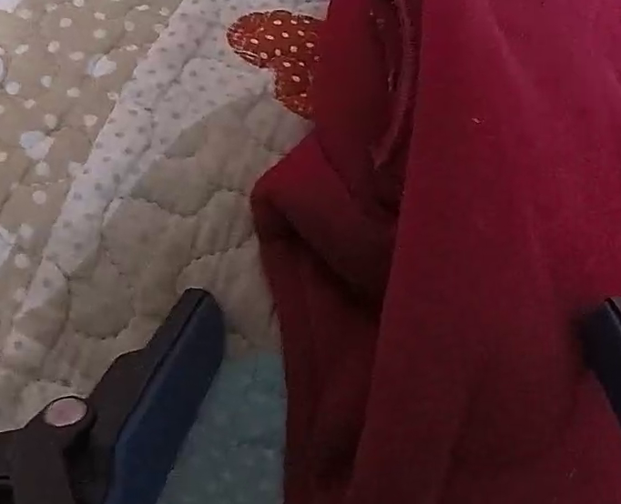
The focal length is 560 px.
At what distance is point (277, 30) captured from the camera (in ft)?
0.511

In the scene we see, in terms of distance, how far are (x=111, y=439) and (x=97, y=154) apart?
2.85 inches

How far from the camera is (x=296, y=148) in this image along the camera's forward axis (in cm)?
13.0

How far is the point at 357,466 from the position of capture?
3.64 inches

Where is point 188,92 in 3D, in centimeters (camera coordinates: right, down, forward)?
(-3.2, -4.0, 13.8)

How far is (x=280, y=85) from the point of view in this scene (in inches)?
5.80

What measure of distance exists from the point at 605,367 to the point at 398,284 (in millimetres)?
44

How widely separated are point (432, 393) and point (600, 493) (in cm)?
4.7

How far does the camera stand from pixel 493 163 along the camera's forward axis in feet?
0.340

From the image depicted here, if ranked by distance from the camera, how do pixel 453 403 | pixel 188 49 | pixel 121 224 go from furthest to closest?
pixel 188 49 > pixel 121 224 > pixel 453 403

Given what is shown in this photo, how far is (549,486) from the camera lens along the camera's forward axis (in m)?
0.099

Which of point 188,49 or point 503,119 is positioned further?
point 188,49

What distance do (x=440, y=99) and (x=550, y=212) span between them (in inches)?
1.32

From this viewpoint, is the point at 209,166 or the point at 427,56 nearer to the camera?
the point at 427,56

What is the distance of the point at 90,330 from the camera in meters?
0.109

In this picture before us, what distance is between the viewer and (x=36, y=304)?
108mm

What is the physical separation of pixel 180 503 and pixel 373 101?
9.7 cm

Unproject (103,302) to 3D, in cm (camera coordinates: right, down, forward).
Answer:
(-4.4, 1.2, 11.3)

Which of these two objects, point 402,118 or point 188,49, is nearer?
point 402,118

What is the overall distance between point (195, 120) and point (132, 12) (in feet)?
0.133

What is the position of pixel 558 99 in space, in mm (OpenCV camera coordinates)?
(60, -37, 124)

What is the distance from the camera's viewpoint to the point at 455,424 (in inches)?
3.75

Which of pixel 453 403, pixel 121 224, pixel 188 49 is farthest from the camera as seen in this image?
pixel 188 49
